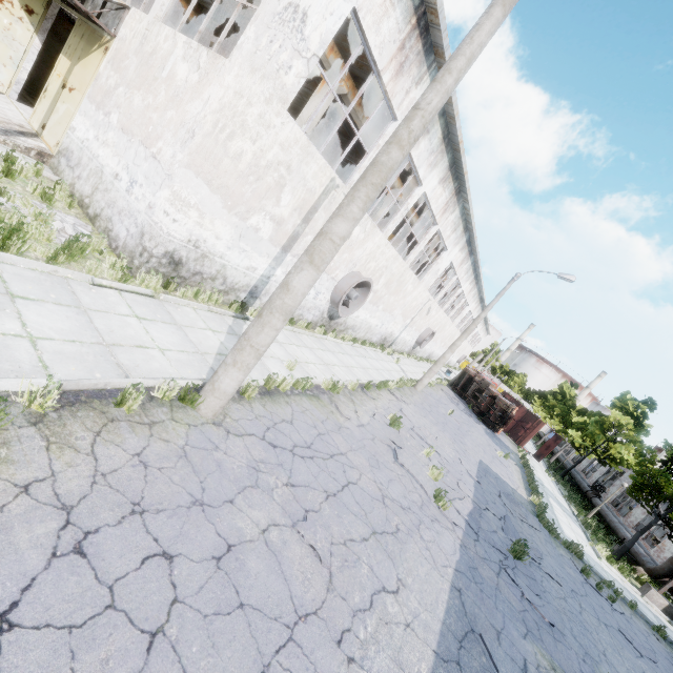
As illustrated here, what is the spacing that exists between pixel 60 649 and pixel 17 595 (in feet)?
1.72

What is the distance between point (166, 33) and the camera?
8.83 metres

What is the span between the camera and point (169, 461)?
4504mm

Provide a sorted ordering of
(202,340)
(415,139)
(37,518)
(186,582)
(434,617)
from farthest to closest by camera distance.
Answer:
(202,340) > (434,617) > (415,139) > (186,582) > (37,518)

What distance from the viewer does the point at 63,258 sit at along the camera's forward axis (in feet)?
21.5

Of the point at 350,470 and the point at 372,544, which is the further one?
the point at 350,470

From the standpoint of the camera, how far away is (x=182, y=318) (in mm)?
8188

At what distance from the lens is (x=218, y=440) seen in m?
5.46

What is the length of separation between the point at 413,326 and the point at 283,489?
23745mm

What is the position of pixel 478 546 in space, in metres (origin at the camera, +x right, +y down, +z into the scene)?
(3.60, 5.29, 8.49)

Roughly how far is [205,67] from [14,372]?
25.9ft

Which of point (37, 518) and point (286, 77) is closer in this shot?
point (37, 518)

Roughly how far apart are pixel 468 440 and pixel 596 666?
11369mm

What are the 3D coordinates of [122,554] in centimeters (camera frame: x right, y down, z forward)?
(-207, 211, 325)

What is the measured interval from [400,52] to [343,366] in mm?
10427

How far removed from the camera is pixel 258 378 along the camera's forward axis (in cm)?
819

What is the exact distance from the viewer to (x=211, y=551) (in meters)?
3.86

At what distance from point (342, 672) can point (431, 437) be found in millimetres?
10792

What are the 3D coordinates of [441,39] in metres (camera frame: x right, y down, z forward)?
(2.93, -8.32, 9.43)

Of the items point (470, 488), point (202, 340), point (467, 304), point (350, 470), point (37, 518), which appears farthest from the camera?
point (467, 304)

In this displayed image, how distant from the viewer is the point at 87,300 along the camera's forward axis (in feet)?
20.6

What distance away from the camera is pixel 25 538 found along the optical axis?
113 inches

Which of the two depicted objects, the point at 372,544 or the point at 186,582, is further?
the point at 372,544
